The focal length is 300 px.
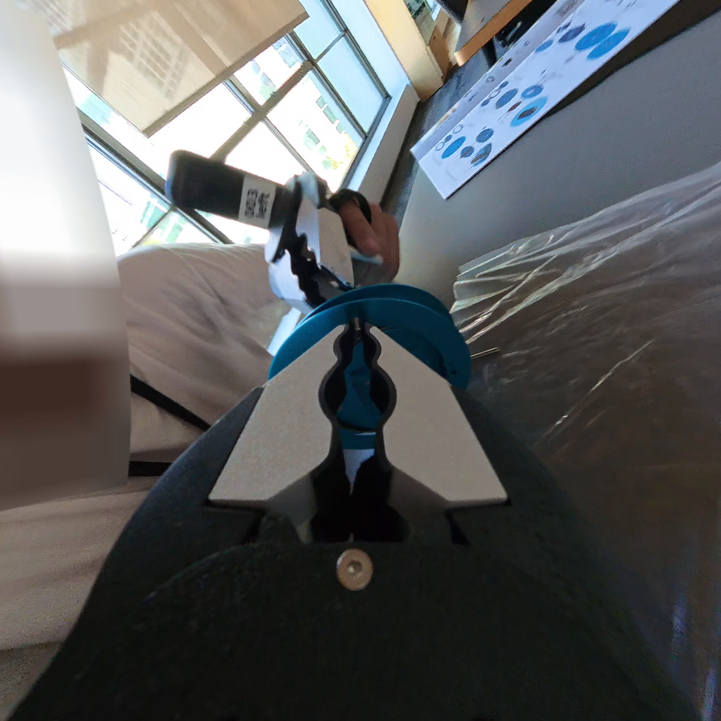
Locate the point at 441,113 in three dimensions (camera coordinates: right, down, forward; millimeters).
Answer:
(848, -2581, 3157)

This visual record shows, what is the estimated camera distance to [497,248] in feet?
0.876

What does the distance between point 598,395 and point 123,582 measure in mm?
191

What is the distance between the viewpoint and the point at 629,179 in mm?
209

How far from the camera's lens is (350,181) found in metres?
2.932

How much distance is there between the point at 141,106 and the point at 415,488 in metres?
2.411

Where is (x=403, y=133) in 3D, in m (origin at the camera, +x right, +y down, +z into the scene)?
(0.491, -2.571, 3.425)

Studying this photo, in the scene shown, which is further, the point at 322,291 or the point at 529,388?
the point at 322,291

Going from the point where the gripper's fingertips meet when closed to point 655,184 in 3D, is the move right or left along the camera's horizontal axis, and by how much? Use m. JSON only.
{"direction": "right", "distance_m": 0.190}

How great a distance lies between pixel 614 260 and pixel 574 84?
27.1cm

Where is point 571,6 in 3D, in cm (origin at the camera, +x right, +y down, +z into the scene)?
(29.3, -49.2, 42.1)

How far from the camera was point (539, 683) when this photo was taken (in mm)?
39

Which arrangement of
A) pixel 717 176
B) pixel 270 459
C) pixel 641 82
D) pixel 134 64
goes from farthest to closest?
pixel 134 64 → pixel 641 82 → pixel 717 176 → pixel 270 459

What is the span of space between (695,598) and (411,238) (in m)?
0.382

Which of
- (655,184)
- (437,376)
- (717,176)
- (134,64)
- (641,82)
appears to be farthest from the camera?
(134,64)

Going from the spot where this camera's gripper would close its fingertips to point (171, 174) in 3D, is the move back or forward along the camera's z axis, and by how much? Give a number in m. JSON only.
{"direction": "forward", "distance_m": 0.065}

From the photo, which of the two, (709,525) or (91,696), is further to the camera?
(709,525)

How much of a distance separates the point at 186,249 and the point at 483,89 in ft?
1.717

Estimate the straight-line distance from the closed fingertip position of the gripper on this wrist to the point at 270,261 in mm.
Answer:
155

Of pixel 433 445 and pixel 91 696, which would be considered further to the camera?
pixel 433 445

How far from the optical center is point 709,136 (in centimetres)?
18.6

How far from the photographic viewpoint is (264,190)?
0.262 m

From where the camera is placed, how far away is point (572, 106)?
30.4 centimetres

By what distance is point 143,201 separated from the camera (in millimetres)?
1719

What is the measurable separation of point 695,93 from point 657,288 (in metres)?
0.173

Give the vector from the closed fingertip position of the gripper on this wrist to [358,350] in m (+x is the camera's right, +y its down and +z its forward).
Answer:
(0.000, 0.010, 0.005)

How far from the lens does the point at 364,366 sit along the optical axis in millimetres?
164
